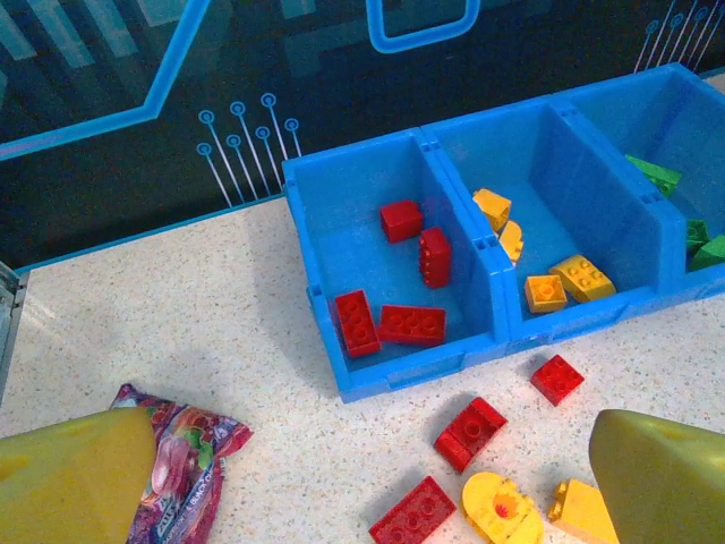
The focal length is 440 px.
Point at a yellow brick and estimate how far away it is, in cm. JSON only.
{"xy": [582, 278], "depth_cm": 43.8}
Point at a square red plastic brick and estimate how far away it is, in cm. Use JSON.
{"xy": [555, 379], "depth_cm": 39.0}
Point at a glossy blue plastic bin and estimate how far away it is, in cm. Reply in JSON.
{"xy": [549, 152], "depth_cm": 49.0}
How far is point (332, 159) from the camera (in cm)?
46.2
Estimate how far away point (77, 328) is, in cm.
50.4
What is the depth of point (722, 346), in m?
0.409
